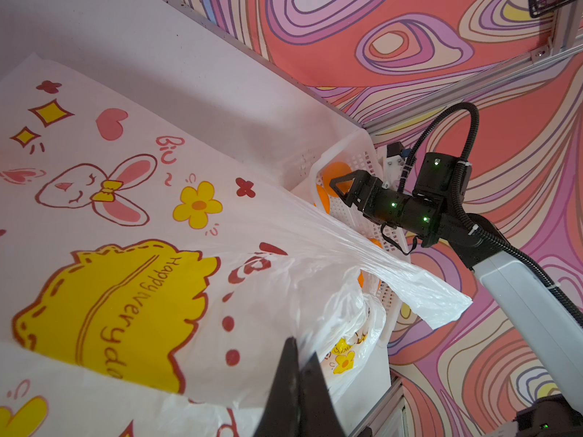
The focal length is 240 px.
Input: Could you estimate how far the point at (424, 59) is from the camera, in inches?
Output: Around 22 inches.
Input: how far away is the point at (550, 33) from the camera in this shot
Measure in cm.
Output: Around 49 centimetres.
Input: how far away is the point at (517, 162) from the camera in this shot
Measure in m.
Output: Around 0.56 metres.
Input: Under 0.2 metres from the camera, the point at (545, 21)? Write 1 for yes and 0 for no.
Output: 0
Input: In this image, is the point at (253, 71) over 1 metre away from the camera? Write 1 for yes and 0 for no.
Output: 0
